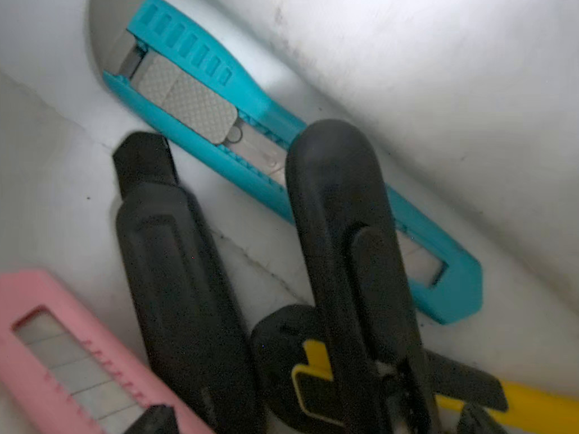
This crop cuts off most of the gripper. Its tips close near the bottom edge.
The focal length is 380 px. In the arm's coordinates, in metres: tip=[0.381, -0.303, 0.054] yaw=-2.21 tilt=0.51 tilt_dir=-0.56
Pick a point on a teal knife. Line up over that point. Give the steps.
Teal knife: pixel (194, 71)
Spot straight below the gripper: (321, 386)
Offset right in the picture: about -0.044 m
Offset up in the picture: about 0.098 m
Picture right, in the arm's axes = (cos(yaw), sin(yaw)) = (cos(-2.21), sin(-2.21)) = (-0.597, -0.803)
Picture up, in the arm's axes = (-sin(yaw), cos(yaw)) = (0.803, -0.597)
Move = offset right * picture right + offset up * picture up = -0.044 * (-0.597, -0.803) + 0.098 * (0.803, -0.597) = (0.105, -0.023) m
Goal = tip + move = (0.381, -0.303) + (0.105, -0.023) = (0.486, -0.326) m
Distance to move = sqrt(0.105^2 + (-0.023)^2) = 0.107 m
Lined up already (within 0.02 m)? 0.107 >= 0.02, so no
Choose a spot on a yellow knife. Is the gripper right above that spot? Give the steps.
Yellow knife: pixel (574, 420)
Spot straight below the gripper: (321, 386)
Offset right in the picture: about 0.081 m
Offset up in the picture: about -0.011 m
Picture right, in the arm's axes = (cos(yaw), sin(yaw)) = (cos(-2.21), sin(-2.21)) = (-0.597, -0.803)
Picture up, in the arm's axes = (-sin(yaw), cos(yaw)) = (0.803, -0.597)
Move = offset right * picture right + offset up * picture up = 0.081 * (-0.597, -0.803) + (-0.011) * (0.803, -0.597) = (-0.057, -0.058) m
Goal = tip + move = (0.381, -0.303) + (-0.057, -0.058) = (0.324, -0.361) m
Distance to move = sqrt((-0.057)^2 + (-0.058)^2) = 0.081 m
Lined up (within 0.02 m)? 0.081 >= 0.02, so no
